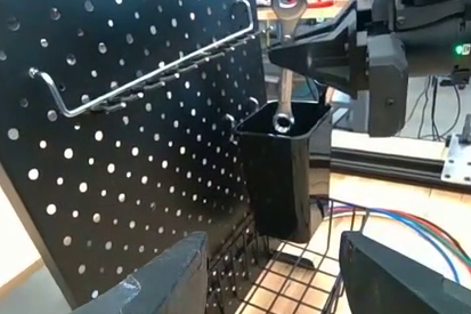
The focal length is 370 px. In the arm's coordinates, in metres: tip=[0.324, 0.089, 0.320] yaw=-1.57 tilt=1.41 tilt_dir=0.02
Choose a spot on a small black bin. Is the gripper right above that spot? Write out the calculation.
Small black bin: pixel (285, 170)
Spot straight below the gripper: below the picture
Error right in the picture ≈ 0.013 m
Error up in the picture ≈ 0.234 m
Picture right, in the arm's axes = (cos(yaw), sin(yaw)) = (cos(-1.57), sin(-1.57)) = (0.001, -1.000)
Picture up, in the arm's axes = (-sin(yaw), cos(yaw)) = (1.000, 0.001)
Move = error right × picture right + error up × picture up = 0.013 × (0.001, -1.000) + 0.234 × (1.000, 0.001) = (0.234, -0.013) m
Target = tip + move = (0.324, 0.089) + (0.234, -0.013) = (0.558, 0.076) m
Distance to move = √(0.234² + (-0.013)²) = 0.234 m
Lined up (within 0.02 m)? 0.234 ≥ 0.02, so no
